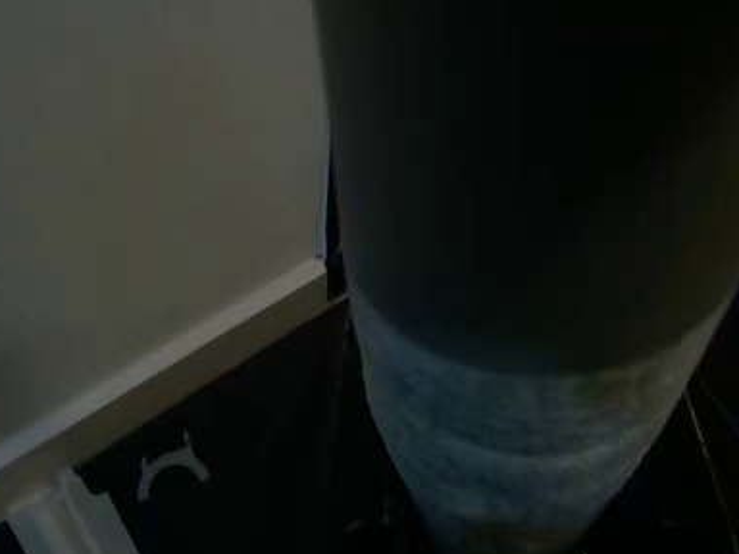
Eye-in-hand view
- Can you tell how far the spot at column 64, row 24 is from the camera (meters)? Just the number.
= 0.406
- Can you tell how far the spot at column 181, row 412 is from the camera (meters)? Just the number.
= 0.740
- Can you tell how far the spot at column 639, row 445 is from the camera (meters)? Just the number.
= 0.062
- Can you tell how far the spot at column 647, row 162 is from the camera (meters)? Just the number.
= 0.044
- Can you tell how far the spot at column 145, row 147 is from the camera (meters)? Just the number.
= 0.507
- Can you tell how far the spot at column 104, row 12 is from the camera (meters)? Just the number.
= 0.416
